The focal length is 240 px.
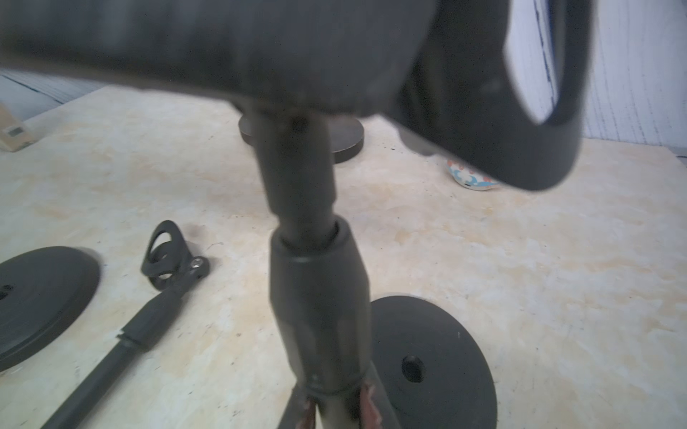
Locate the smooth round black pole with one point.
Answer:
[319, 296]

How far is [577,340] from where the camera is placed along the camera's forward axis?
0.613 feet

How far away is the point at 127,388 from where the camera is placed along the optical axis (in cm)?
17.5

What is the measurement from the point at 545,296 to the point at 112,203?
48.7 cm

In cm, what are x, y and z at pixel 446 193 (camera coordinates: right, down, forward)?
(13.4, -4.0, 29.9)

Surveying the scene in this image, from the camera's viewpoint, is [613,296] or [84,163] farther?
[84,163]

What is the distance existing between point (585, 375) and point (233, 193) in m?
0.370

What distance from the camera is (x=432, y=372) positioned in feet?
0.539

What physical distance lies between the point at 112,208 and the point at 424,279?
1.235ft

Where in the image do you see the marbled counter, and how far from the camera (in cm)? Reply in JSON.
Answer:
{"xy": [520, 259], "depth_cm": 23.5}

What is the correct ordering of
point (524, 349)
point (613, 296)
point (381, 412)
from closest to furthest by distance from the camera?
1. point (381, 412)
2. point (524, 349)
3. point (613, 296)

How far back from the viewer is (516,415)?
0.524 ft

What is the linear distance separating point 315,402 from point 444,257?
20.0 centimetres

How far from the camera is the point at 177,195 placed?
1.023ft

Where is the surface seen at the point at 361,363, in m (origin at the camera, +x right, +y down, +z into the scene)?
(0.006, 0.036, 0.068)

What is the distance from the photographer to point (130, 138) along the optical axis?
414mm

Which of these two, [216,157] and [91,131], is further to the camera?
[91,131]

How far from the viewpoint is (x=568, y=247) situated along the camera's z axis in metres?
0.243

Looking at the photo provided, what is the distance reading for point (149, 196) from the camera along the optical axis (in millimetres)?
314
